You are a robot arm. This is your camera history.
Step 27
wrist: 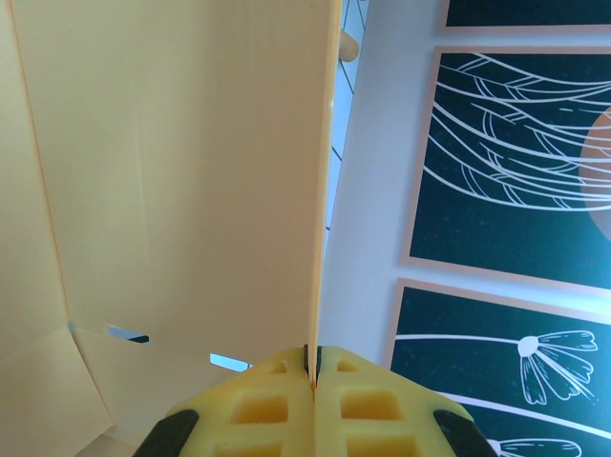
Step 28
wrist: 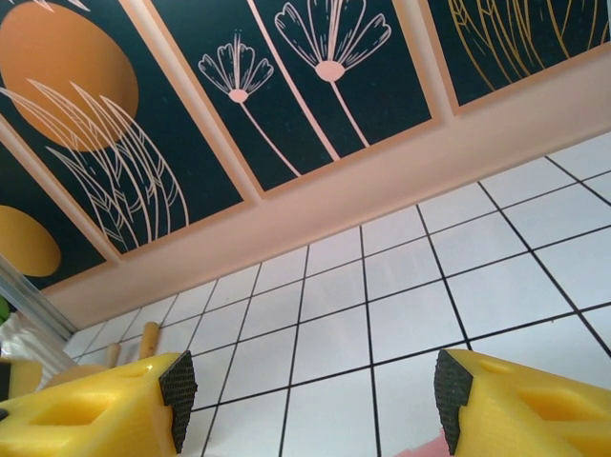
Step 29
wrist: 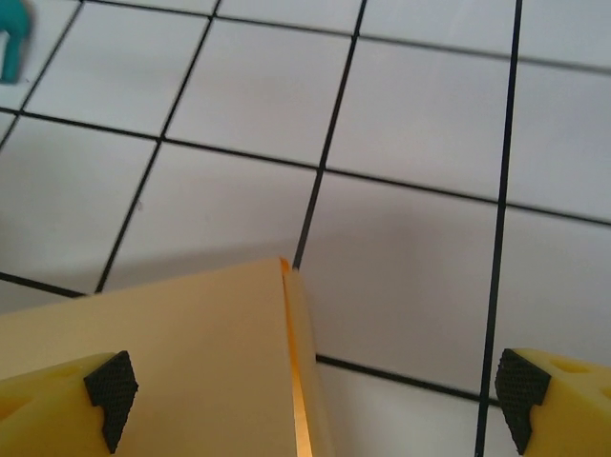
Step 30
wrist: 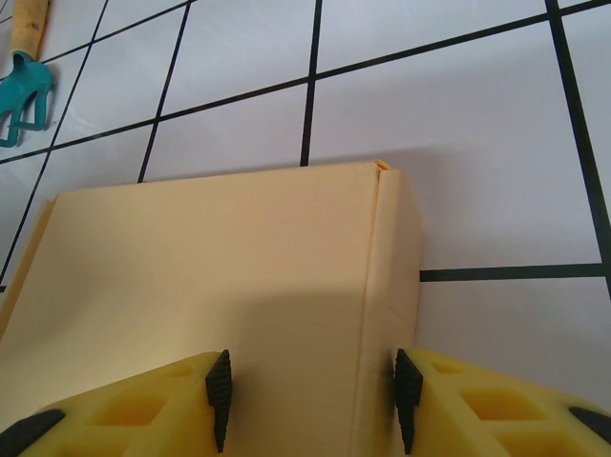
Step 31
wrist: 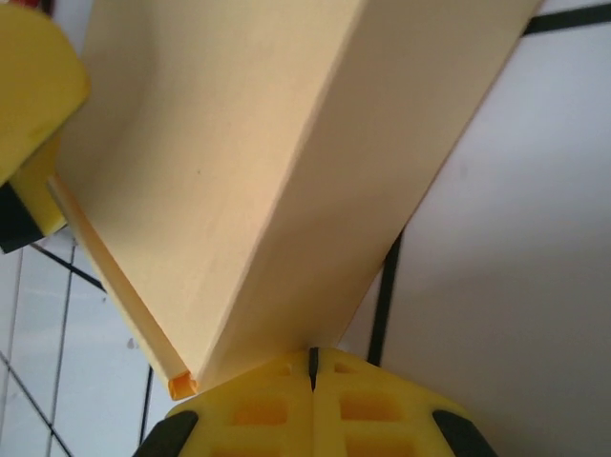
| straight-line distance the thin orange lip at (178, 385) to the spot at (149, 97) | 2.7 inches |
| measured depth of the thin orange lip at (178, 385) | 3.0 inches |
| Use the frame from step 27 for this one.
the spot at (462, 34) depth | 21.6 inches |
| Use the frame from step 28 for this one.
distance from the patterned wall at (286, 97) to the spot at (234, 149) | 5.1 inches |
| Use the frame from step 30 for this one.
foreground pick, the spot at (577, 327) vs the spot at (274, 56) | the spot at (577, 327) |
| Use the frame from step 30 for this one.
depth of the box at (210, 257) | 4.4 inches |
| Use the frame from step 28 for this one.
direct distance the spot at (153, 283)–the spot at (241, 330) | 13.4 inches |
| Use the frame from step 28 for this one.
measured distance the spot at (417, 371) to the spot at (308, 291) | 9.0 inches |
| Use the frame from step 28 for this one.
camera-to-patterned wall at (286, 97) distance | 23.4 inches |
